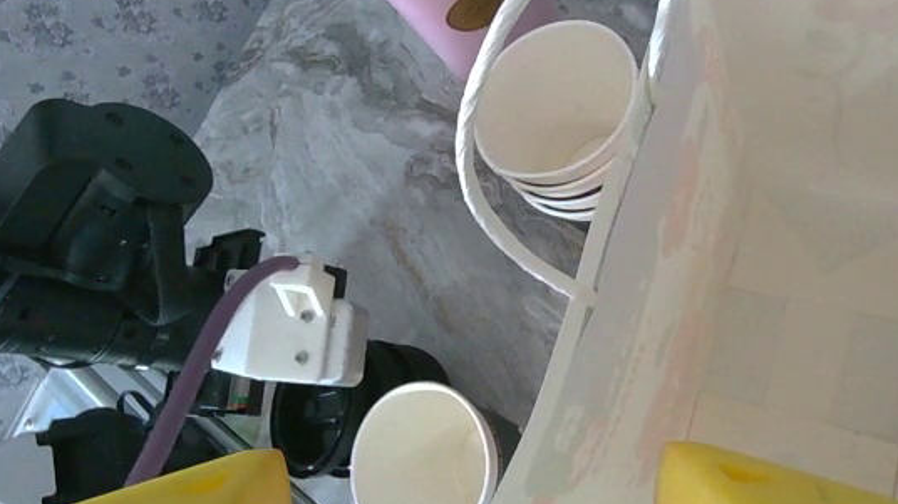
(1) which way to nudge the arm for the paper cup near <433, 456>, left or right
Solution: left
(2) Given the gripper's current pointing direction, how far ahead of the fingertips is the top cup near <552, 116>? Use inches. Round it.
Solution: 12 inches
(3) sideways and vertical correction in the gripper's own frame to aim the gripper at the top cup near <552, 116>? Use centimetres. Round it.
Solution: 5 centimetres to the right / 3 centimetres down
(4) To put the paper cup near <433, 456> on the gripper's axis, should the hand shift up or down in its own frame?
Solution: down
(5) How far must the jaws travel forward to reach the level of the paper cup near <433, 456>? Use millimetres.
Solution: 260 millimetres
